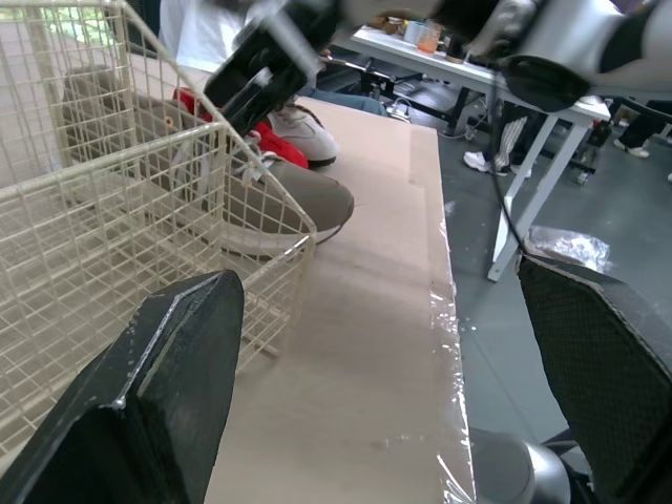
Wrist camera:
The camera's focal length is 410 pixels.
(1) How far is the spot at (237, 41) from me, looking through this camera?
1) 28 cm 2) 17 cm
Solution: 1
(2) How far back from the lens is the spot at (232, 109)?
1) 111 cm 2) 29 cm 3) 217 cm 4) 56 cm
Solution: 2
(3) The spot at (174, 328) is how far from the camera?
1) 3 cm 2) 7 cm
Solution: 2
(4) Which is closer to the camera if you compare the spot at (387, 228) and the spot at (649, 63)?
1) the spot at (387, 228) 2) the spot at (649, 63)
Solution: 2
(5) Find the distance between the spot at (282, 334) and the camera.
1) 29 cm 2) 50 cm
Solution: 1
(6) Checking: how far is the spot at (292, 347) from my camera right now?
1) 28 cm 2) 57 cm
Solution: 1
(7) Give me the direct distance from the spot at (282, 334) to the spot at (232, 109).
1) 29 cm 2) 16 cm
Solution: 2
